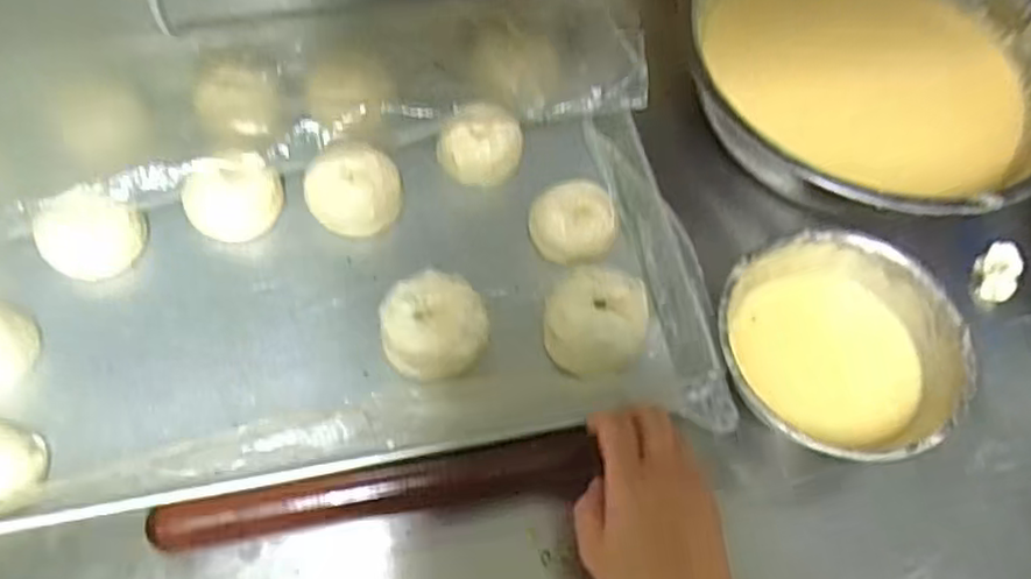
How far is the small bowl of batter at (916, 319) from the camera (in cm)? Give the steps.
Edges: (720, 346), (973, 346)
Real size ≈ 17.9 cm
Size in the image = 973 − 720 = 253 px
Focal length ≈ 780 px
Depth = focal length × real size ÷ size in the image = 780 × 17.9 ÷ 253 = 55.2 cm
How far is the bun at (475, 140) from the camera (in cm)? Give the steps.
Edges: (436, 145), (524, 145)
Real size ≈ 7.1 cm
Size in the image = 524 − 436 = 88 px
Depth = focal length × real size ÷ size in the image = 780 × 7.1 ÷ 88 = 62.9 cm
